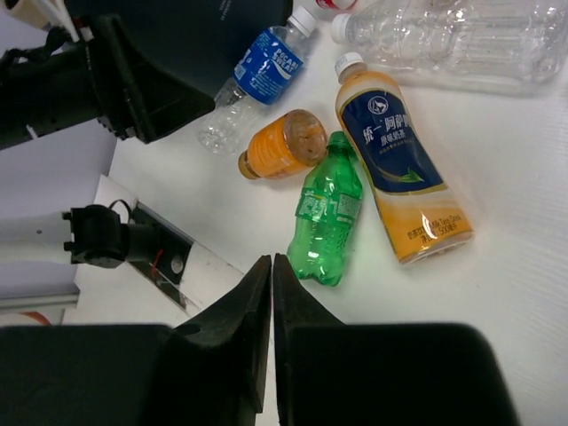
Write the position of the green bottle relative to the camera as x, y, z, in cm, using the axes x right, y down, z forward.
Answer:
(4.1, -0.2, 33.6)
How many cm is the dark blue label from the camera along each axis? The axes are x right, y down, z forward; give signed x, y, z.
Answer:
(9.5, -3.9, 29.0)
